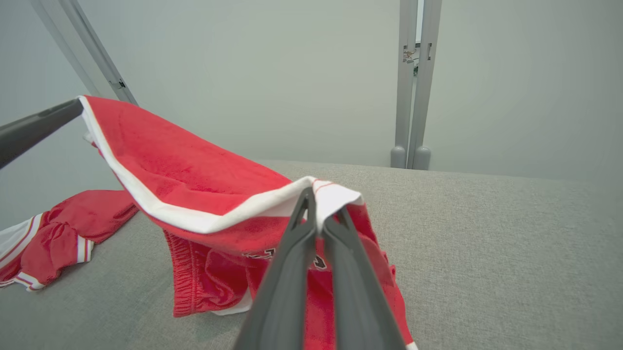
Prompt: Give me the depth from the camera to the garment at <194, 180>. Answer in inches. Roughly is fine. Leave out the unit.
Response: 7

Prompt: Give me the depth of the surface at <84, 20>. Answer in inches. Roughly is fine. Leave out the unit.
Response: 30

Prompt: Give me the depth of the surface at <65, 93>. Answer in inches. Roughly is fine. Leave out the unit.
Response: 28

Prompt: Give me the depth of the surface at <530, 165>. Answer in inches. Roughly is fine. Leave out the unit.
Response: 24

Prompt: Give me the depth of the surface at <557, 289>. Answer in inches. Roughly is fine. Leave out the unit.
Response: 9

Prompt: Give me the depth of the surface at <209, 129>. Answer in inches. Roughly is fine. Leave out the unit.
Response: 35

